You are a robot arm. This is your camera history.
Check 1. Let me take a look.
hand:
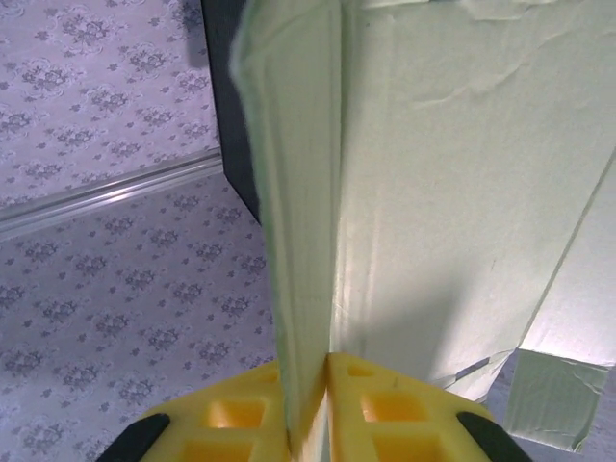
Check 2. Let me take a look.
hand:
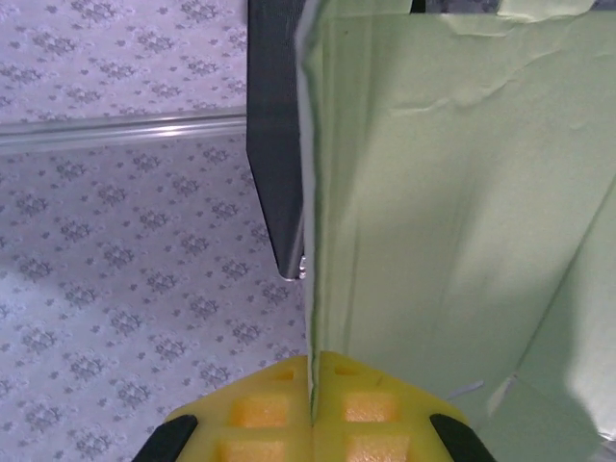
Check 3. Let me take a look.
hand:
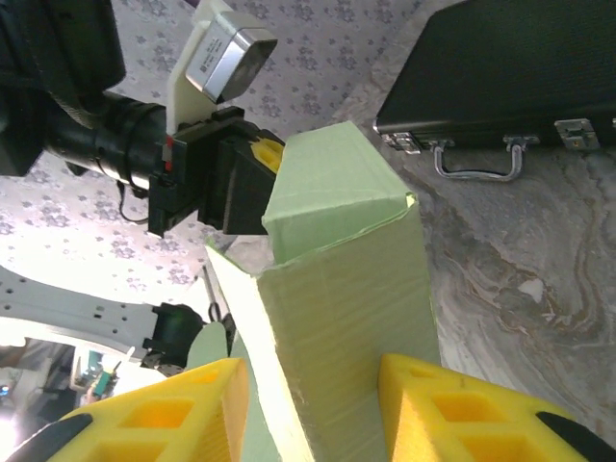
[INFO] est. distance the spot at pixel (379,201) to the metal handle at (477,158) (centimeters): 39.6
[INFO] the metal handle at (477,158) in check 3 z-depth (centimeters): 43.4
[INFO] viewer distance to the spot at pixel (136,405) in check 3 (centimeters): 6.9
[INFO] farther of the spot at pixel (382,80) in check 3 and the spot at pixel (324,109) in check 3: spot at pixel (324,109) in check 3
